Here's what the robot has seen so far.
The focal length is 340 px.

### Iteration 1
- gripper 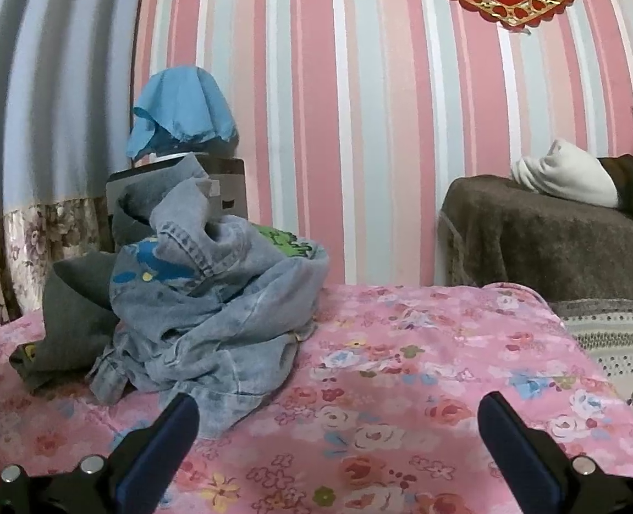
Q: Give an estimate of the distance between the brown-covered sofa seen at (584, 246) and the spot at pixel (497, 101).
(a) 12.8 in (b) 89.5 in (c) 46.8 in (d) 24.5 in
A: (d) 24.5 in
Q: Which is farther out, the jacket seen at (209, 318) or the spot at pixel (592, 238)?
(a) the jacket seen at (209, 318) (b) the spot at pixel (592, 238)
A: (b) the spot at pixel (592, 238)

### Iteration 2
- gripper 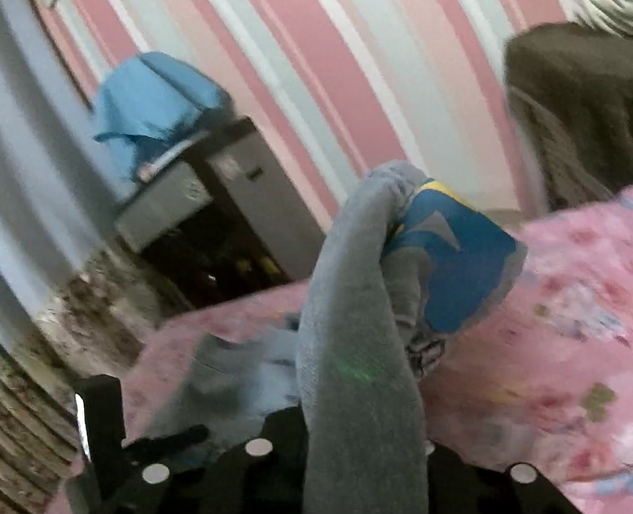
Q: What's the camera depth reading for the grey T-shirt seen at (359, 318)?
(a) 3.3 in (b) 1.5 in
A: (a) 3.3 in
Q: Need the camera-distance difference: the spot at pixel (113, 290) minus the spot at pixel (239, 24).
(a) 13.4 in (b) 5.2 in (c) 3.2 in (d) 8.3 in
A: (b) 5.2 in
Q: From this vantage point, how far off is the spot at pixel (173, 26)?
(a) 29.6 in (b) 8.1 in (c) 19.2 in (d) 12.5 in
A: (a) 29.6 in
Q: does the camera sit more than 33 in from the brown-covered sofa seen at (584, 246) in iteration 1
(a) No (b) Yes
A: (a) No
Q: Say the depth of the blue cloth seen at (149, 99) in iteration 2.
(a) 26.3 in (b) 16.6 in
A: (a) 26.3 in
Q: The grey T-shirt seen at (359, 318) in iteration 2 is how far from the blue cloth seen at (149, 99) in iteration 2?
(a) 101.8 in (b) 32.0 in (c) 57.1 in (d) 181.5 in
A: (b) 32.0 in
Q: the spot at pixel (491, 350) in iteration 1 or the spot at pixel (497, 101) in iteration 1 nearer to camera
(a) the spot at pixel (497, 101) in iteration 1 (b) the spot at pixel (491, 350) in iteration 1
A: (b) the spot at pixel (491, 350) in iteration 1
